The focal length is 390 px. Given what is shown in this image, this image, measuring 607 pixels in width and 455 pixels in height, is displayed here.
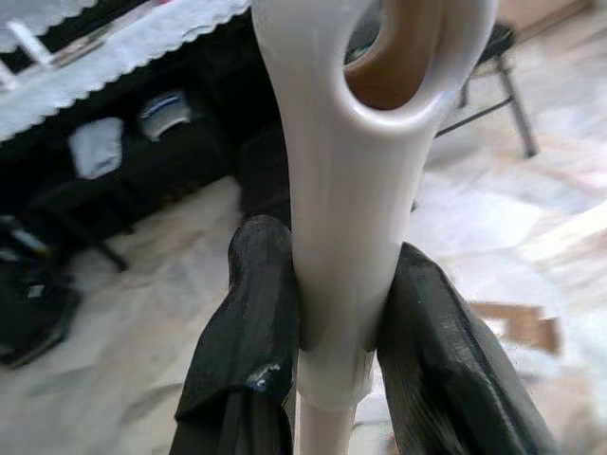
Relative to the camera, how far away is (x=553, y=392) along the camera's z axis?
2.519ft

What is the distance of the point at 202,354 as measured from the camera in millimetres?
64

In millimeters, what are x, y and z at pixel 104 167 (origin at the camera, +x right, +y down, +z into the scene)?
(-629, -178, 1205)

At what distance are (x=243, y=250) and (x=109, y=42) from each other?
1.270 meters

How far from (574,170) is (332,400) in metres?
1.212

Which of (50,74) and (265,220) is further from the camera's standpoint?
(50,74)

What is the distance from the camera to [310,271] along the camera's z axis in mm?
72

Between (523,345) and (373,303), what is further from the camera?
(523,345)

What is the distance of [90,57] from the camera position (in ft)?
3.644

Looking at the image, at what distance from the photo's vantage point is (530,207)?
1.023 m

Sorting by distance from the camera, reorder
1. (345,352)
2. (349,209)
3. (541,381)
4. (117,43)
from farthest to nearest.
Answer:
1. (117,43)
2. (541,381)
3. (345,352)
4. (349,209)

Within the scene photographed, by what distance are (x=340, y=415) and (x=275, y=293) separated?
0.061 metres

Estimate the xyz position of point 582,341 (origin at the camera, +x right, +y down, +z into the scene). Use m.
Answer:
(0.578, 0.246, 0.799)

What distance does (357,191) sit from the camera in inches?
2.38

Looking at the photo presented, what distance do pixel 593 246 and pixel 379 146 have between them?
1072mm

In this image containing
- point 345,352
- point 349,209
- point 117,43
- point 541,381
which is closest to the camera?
point 349,209

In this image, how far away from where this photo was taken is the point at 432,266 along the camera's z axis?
0.079 m

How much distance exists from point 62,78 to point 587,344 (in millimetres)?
1496

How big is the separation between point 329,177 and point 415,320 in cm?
3.1

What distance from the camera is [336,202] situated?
62 millimetres

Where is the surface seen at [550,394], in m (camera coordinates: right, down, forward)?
(0.491, 0.343, 0.767)

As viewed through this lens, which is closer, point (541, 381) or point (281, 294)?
point (281, 294)

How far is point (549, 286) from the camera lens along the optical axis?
0.878 metres
